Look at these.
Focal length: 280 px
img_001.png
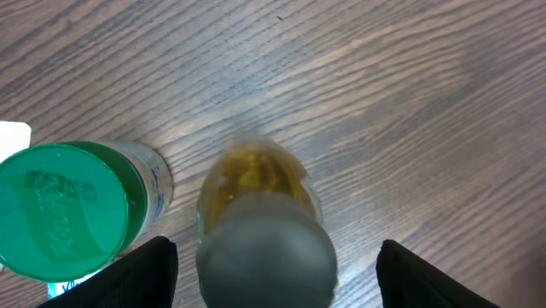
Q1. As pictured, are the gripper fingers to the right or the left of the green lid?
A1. right

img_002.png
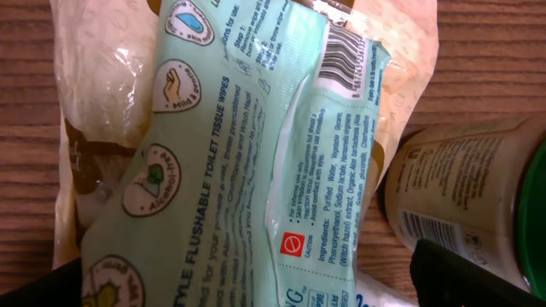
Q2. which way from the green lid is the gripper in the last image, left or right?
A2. left

